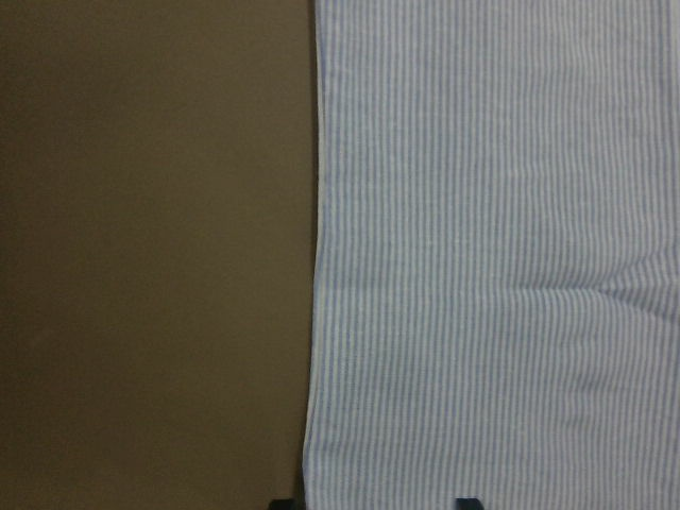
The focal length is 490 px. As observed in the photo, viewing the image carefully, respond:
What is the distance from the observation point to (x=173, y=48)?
15.5cm

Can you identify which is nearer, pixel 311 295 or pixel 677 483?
pixel 311 295

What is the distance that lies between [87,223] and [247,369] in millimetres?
65

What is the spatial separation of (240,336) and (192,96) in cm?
7.7

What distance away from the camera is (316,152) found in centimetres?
16.2

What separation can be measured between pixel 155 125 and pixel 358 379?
0.103 metres

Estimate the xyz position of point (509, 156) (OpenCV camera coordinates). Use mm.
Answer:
(59, -35, 173)

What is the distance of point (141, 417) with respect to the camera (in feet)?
0.491

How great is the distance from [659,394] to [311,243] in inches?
5.46

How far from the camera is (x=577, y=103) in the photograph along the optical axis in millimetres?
178

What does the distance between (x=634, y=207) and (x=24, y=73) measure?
0.208m

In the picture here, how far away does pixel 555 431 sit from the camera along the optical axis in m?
0.173

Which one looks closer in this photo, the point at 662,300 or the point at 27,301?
the point at 27,301

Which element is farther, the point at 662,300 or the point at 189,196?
the point at 662,300

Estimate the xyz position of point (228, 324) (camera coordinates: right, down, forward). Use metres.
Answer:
(-0.035, 0.021, 0.155)

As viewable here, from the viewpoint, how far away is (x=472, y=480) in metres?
0.167

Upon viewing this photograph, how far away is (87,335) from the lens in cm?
14.8

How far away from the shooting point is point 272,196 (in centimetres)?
15.9

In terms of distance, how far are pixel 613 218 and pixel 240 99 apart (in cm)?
13.7

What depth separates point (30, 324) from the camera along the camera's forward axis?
145 millimetres

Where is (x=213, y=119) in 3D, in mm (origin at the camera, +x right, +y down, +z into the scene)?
(-40, -44, 156)
